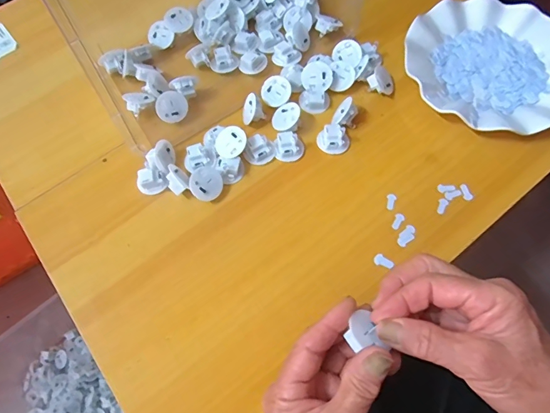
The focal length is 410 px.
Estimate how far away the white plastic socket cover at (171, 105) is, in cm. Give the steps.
Edge pixels: (154, 107), (189, 107)
True span ≈ 3.7 cm
Apparent span = 189 - 154 = 35 px
Distance = focal length · true span / apparent span = 410 · 3.7 / 35 = 43.3 cm
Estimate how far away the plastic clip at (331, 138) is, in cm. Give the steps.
Edge pixels: (316, 140), (350, 140)
True span ≈ 3.5 cm
Apparent span = 350 - 316 = 34 px
Distance = focal length · true span / apparent span = 410 · 3.5 / 34 = 42.2 cm
